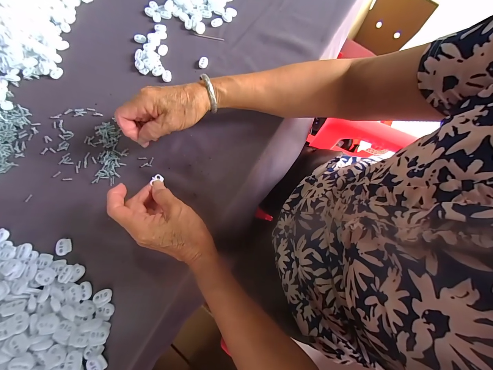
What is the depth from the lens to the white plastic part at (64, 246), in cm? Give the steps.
Opposite edges: (62, 238), (62, 256)
True size across the view ≈ 2.5 cm
Size in the image = 256 - 238 = 18 px
Focal length ≈ 210 px
Distance from the camera = focal length × true size / size in the image = 210 × 2.5 / 18 = 29.2 cm
